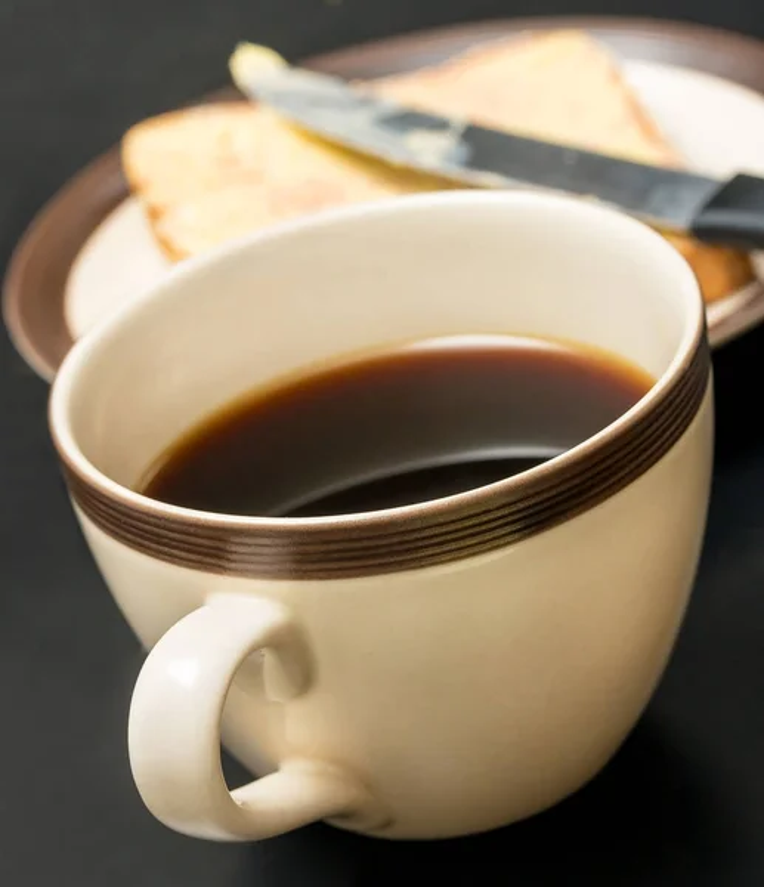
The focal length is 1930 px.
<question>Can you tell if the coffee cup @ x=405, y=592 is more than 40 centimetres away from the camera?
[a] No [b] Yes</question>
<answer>[a]</answer>
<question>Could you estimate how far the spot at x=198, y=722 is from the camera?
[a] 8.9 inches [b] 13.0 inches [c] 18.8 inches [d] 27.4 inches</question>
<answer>[a]</answer>
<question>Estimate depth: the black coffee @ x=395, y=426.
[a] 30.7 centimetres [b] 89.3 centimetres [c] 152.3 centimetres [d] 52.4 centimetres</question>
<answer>[a]</answer>
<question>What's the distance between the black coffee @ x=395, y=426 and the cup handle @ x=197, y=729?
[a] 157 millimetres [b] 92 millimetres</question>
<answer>[b]</answer>
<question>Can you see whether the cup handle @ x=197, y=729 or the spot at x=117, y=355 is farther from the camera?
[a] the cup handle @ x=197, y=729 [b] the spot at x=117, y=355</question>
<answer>[b]</answer>
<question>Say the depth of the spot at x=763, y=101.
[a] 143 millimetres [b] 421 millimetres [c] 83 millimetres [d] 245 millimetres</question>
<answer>[b]</answer>
